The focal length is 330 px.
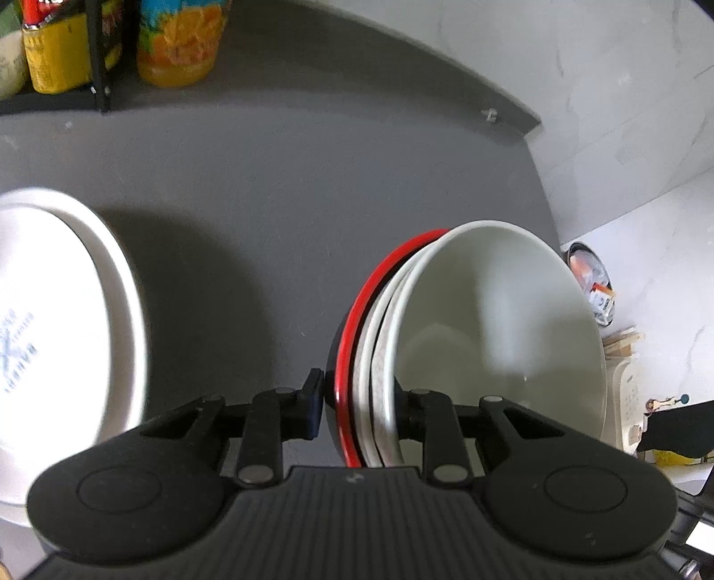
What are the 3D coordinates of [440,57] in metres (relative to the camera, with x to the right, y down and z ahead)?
(0.119, -0.340, 0.372)

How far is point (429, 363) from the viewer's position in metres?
0.194

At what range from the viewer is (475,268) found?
7.01 inches

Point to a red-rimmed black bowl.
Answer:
(353, 321)

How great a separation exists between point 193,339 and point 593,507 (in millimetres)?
224

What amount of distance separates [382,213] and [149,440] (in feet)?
0.889

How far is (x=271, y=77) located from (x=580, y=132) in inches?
22.79

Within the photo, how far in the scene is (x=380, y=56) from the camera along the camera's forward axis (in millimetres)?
373

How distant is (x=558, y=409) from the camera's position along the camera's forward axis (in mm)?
169

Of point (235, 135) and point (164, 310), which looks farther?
point (235, 135)

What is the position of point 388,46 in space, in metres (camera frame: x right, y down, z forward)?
(0.043, -0.342, 0.357)

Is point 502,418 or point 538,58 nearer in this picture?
point 502,418

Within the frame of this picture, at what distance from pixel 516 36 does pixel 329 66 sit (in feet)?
0.918

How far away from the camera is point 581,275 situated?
0.692 m

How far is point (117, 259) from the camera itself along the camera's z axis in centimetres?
15.1

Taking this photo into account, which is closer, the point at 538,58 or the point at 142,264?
the point at 142,264

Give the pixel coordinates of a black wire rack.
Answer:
(101, 54)

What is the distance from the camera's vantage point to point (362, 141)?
0.315m

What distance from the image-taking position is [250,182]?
25.0 centimetres
